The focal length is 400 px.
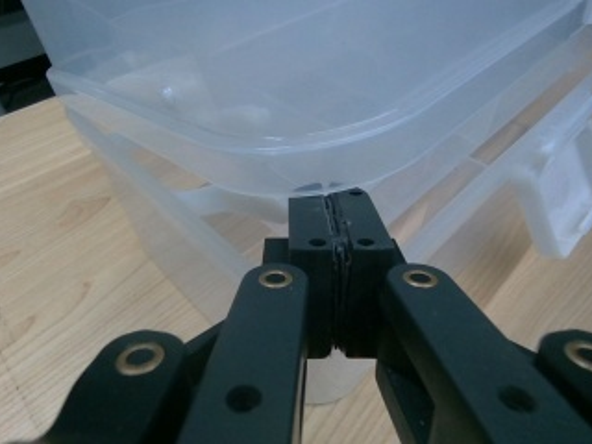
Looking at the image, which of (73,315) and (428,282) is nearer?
(428,282)

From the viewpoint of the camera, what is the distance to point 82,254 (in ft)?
0.846

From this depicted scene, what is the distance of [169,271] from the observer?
0.769 ft

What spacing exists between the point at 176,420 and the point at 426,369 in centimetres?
3.7

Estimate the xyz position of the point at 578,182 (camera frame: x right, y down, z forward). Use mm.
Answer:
(144, -20, 204)

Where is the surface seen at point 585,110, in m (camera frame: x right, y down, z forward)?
(0.133, -0.052, 0.183)

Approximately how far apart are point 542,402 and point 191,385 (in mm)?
48

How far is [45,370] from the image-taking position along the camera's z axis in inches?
8.02

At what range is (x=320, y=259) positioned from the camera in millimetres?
84

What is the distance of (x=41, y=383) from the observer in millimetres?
199

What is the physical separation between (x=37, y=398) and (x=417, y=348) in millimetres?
206

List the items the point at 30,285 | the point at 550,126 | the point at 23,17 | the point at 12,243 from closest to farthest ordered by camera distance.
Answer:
the point at 550,126
the point at 30,285
the point at 12,243
the point at 23,17

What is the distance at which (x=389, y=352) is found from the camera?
0.079 m

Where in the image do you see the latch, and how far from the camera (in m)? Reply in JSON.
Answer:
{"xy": [563, 195], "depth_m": 0.193}

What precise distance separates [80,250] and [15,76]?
1903mm

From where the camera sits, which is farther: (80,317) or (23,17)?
(23,17)

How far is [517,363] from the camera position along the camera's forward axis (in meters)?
0.055

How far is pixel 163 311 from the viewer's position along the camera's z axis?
0.747 ft

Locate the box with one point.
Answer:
(274, 84)
